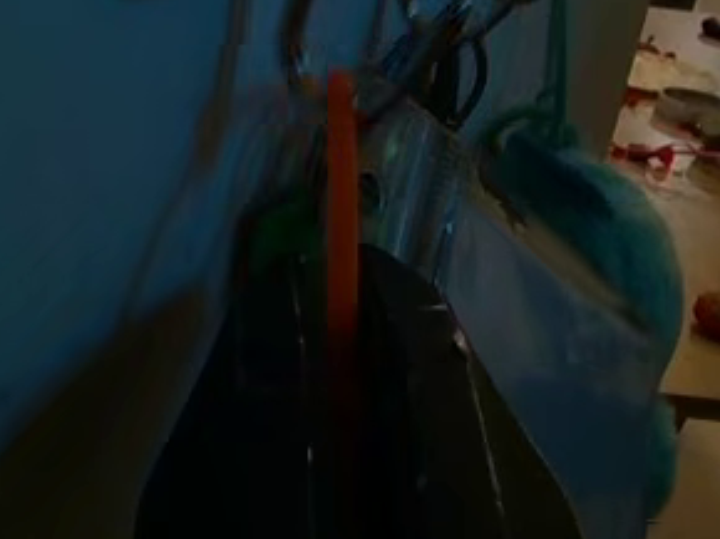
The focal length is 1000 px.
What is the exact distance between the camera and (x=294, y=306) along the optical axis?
0.091 m

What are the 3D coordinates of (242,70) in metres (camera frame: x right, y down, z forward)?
(-0.013, -0.022, 0.107)

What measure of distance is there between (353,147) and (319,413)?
4.1cm

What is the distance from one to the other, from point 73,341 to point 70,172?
0.059ft

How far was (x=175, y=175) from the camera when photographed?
0.331ft

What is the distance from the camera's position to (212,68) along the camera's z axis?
3.95 inches

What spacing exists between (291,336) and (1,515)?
0.032 meters

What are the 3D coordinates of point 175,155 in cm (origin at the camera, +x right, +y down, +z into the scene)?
(-1.9, -1.2, 9.9)

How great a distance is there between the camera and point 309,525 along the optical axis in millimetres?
72

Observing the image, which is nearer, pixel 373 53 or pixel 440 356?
pixel 440 356

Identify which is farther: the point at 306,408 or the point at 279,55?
the point at 279,55

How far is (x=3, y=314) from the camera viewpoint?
82mm

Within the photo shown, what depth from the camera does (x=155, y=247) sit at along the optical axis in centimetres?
10.2

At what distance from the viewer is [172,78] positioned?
0.094 m

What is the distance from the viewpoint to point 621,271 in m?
0.208

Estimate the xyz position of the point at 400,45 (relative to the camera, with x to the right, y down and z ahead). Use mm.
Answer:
(6, -34, 152)

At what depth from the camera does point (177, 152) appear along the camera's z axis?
10.0 centimetres

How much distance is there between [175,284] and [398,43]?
62 mm

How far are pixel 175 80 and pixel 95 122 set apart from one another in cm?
1.2
